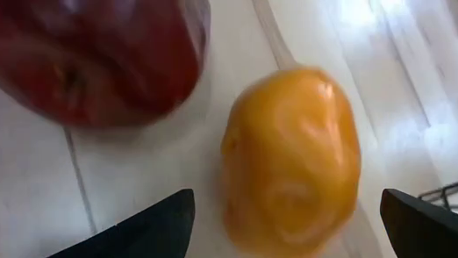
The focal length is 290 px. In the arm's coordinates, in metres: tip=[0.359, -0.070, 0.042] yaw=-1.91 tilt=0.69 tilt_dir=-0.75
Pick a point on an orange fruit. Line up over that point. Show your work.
Orange fruit: at (289, 147)
Going straight down, the gripper lands at: (295, 204)
Offset right in the image ≈ -0.007 m
Offset up in the image ≈ 0.019 m
Image right, in the arm's axes = (cos(yaw), sin(yaw)) = (cos(-1.91), sin(-1.91)) = (-0.333, -0.943)
Image up, in the arm's axes = (-sin(yaw), cos(yaw)) = (0.943, -0.333)
Move = offset right · image right + offset up · image up = -0.007 · (-0.333, -0.943) + 0.019 · (0.943, -0.333) = (0.020, 0.000) m
Goal = tip + move = (0.359, -0.070) + (0.020, 0.000) = (0.379, -0.070) m
Distance to move = √(0.020² + 0.000²) = 0.02000 m
Lined up to begin with (within 0.02 m)? 0.02000 ≥ 0.02, so no
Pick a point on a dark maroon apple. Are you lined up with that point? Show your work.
Dark maroon apple: at (96, 60)
Going straight down, the gripper lands at: (295, 204)
Offset right in the image ≈ -0.070 m
Offset up in the image ≈ 0.040 m
Image right, in the arm's axes = (cos(yaw), sin(yaw)) = (cos(-1.91), sin(-1.91)) = (-0.333, -0.943)
Image up, in the arm's axes = (-sin(yaw), cos(yaw)) = (0.943, -0.333)
Move = offset right · image right + offset up · image up = -0.070 · (-0.333, -0.943) + 0.040 · (0.943, -0.333) = (0.061, 0.053) m
Goal = tip + move = (0.359, -0.070) + (0.061, 0.053) = (0.420, -0.017) m
Distance to move = √(0.061² + 0.053²) = 0.081 m
Lined up (within 0.02 m)? 0.081 ≥ 0.02, so no
